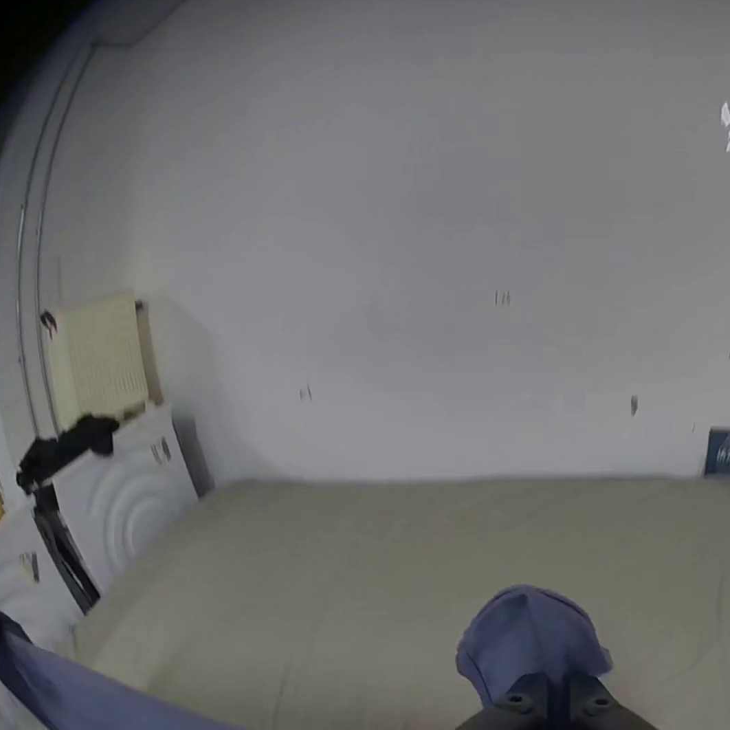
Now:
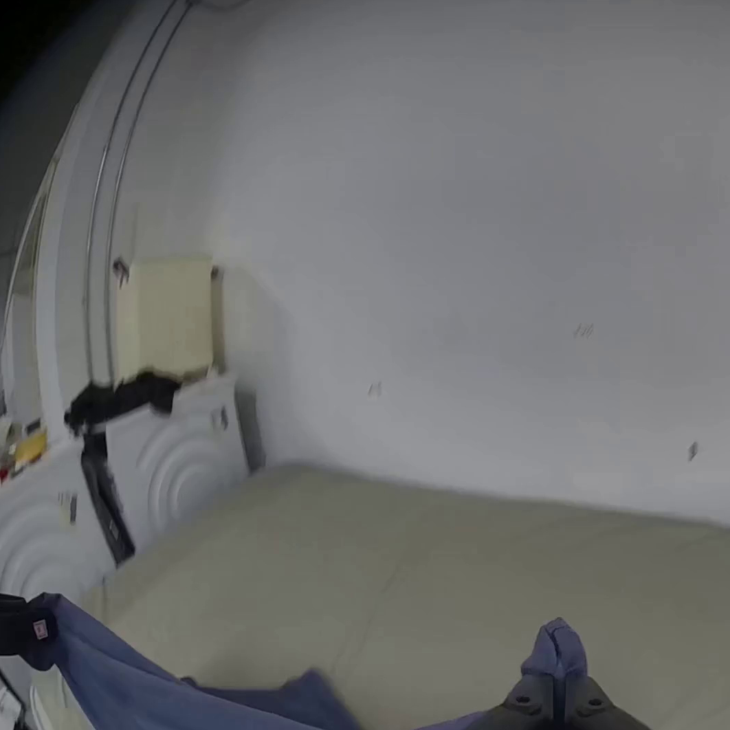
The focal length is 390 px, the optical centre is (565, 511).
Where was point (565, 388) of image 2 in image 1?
[494, 360]
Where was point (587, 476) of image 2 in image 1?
[530, 447]
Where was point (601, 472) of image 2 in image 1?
[544, 440]
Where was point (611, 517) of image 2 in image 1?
[559, 485]
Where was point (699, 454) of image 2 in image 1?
[641, 407]
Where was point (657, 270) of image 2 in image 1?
[573, 226]
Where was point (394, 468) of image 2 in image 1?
[338, 470]
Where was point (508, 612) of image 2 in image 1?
[456, 596]
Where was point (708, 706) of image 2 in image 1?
[675, 666]
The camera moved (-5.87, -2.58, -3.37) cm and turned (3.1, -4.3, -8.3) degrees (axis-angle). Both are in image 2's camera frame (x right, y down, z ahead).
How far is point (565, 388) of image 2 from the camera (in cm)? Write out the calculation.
Match in image 1: (494, 360)
Lens distortion: too large to triangulate
Depth ≈ 102.9 cm
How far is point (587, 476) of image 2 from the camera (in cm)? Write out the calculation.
Match in image 1: (530, 447)
Lens distortion: small
Without the rotation = (530, 447) rotated by (-3.1, 4.3, 8.3) degrees = (567, 466)
Shift in x = 567 - 587 = -20 px
Pixels from centre = 567 - 565 = 2 px
Depth = (focal length * move right - pixels from centre * move ahead) / shift = (390 * (-5.87) - 2 * (-3.37)) / (-20) = (-2289.3 - (-6.74)) / (-20) = -2282.56 / (-20) = 114.1 cm
